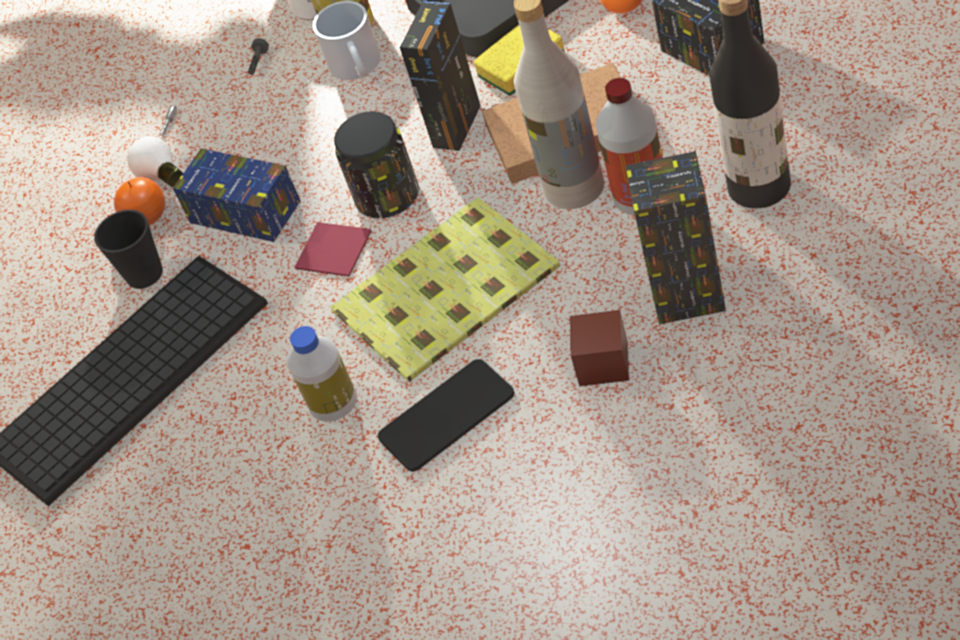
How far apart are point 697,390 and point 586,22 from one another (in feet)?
2.10

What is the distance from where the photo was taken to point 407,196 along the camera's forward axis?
88.65 inches

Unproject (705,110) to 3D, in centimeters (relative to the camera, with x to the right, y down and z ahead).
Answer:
(28.1, -26.1, 226.8)

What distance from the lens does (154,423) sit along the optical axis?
7.016ft

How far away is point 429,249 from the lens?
2.21 m

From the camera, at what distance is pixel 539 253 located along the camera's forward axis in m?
2.16

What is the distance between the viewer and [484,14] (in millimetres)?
2467

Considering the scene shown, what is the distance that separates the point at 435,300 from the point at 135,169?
482mm

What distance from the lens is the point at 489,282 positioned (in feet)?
7.06

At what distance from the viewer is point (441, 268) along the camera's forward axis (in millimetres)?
2183

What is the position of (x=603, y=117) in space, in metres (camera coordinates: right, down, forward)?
(0.142, -0.233, 2.093)

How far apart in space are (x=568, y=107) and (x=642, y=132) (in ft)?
0.29

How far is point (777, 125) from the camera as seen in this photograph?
206.2 cm

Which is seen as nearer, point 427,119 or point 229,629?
point 229,629

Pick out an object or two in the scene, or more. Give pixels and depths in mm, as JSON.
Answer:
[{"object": "tile", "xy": [333, 249], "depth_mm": 2248}, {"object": "bottle", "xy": [320, 375], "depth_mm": 2021}]

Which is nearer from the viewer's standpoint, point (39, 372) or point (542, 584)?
point (542, 584)

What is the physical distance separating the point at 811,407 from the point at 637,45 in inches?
24.87

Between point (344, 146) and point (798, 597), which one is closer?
point (798, 597)
